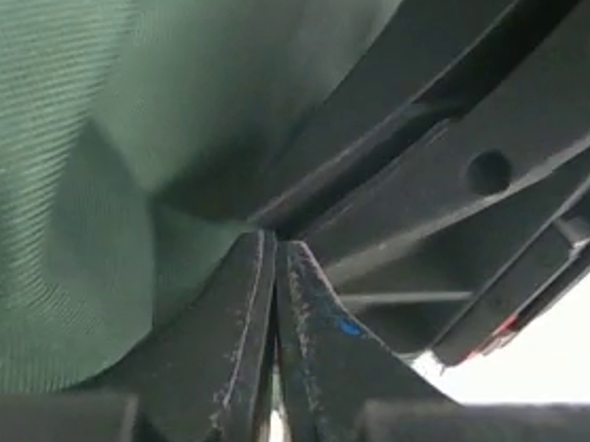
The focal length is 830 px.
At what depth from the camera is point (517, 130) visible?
0.515 ft

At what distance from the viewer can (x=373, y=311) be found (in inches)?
7.70

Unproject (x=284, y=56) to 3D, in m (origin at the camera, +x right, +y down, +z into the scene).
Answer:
(-0.003, -0.041, 0.203)

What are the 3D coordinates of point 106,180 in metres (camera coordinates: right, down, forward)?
(-0.035, -0.008, 0.152)

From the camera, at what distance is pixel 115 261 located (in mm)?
155

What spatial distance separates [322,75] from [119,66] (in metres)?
0.094

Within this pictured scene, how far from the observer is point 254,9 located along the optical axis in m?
0.178

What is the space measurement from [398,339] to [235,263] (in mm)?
83

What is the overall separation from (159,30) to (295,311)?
0.069 m

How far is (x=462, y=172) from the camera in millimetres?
160

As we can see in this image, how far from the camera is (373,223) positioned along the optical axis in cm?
16.2

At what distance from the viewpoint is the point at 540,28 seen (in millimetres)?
167

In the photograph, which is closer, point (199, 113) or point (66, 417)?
point (66, 417)

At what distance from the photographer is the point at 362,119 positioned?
168mm

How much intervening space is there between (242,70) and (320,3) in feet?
0.116

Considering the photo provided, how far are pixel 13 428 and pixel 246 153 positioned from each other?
6.87 inches

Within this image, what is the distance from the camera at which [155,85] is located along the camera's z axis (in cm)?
15.7

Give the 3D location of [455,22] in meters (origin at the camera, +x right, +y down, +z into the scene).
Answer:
(0.032, -0.040, 0.164)

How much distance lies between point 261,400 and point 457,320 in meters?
0.118
